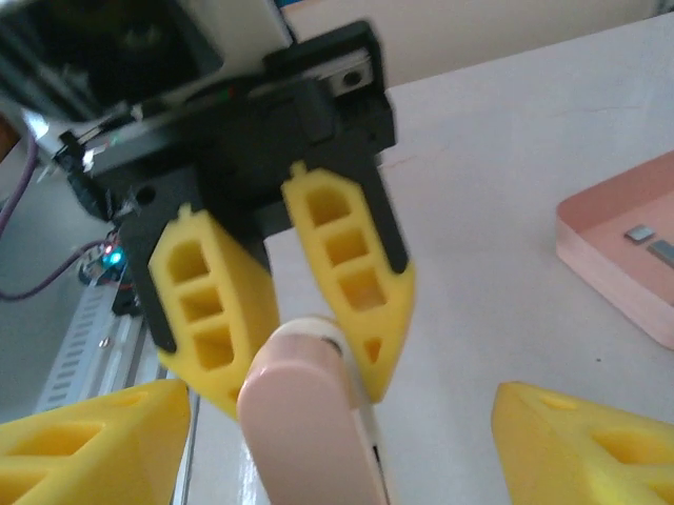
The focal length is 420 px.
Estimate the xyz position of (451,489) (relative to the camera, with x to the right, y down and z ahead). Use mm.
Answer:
(67, 138, 238)

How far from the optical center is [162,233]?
0.363 ft

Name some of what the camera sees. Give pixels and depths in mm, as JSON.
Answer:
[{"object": "tray", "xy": [617, 275], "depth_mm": 271}]

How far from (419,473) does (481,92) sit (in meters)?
0.48

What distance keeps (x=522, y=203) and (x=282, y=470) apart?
1.216 ft

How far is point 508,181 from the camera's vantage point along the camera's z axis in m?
0.41

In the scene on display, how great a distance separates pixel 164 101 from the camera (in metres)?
0.12

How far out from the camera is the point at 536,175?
0.41 metres

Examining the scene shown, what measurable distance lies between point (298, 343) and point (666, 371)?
0.28 metres

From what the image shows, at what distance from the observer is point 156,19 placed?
7.8 cm

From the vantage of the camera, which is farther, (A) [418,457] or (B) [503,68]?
(B) [503,68]

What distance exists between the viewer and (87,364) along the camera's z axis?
368 millimetres

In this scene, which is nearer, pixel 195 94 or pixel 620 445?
pixel 620 445

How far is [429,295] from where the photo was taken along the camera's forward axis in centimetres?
33.8

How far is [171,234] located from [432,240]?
0.988 ft

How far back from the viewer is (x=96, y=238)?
0.51m

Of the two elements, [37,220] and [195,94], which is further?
[37,220]

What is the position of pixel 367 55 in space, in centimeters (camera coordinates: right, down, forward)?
(1.0, -5.9, 12.3)
